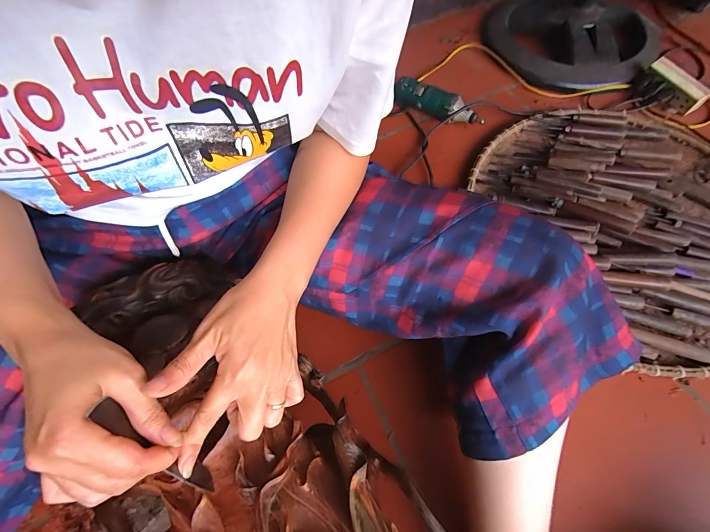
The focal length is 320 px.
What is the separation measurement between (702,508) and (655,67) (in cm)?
83.6

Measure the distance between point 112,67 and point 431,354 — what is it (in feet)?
1.525

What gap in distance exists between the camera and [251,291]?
0.879 feet

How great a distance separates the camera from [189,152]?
259 mm

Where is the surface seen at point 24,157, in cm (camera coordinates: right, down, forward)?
(-20.6, -6.7, 20.0)

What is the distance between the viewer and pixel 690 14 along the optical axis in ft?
2.967

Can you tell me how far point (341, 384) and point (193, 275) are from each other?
10.70 inches

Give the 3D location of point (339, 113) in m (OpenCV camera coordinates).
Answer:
(-0.015, -0.148, 0.310)

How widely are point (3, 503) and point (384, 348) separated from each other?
0.473m

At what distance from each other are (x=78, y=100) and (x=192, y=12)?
93 millimetres

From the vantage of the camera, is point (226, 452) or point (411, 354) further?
point (411, 354)

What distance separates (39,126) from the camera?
19.1 centimetres

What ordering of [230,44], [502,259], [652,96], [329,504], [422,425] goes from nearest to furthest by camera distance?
[230,44] → [329,504] → [502,259] → [422,425] → [652,96]

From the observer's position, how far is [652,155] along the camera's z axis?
659 millimetres

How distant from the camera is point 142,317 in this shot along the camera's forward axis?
12.61 inches

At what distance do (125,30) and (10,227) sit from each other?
0.665ft

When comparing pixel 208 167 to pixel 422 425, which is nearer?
pixel 208 167

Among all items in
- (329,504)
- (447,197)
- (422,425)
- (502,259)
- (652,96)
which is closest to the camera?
(329,504)

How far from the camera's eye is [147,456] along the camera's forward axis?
0.697 feet

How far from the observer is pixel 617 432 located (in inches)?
18.28

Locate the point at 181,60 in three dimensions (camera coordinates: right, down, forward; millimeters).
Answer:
(-108, -128, 199)

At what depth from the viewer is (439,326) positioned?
1.131ft

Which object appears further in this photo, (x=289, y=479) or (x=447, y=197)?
(x=447, y=197)
